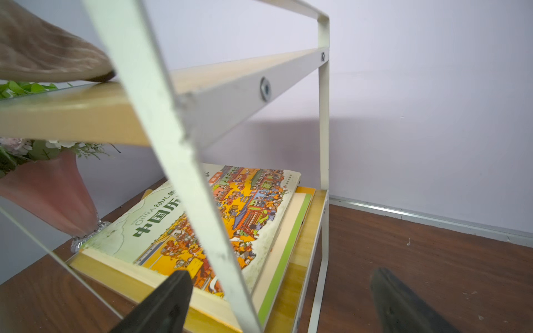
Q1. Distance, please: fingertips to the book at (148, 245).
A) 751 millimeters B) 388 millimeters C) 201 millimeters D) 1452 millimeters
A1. C)

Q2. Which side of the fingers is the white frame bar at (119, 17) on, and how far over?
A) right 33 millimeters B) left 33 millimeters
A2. B)

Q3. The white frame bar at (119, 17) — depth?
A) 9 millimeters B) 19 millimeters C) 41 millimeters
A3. C)

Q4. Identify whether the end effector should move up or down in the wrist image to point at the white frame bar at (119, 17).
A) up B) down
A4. A)

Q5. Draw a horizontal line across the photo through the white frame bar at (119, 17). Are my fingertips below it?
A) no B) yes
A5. B)

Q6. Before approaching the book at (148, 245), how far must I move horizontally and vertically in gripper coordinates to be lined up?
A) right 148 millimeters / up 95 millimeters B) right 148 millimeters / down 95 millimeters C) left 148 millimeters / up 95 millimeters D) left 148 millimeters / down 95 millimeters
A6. D)

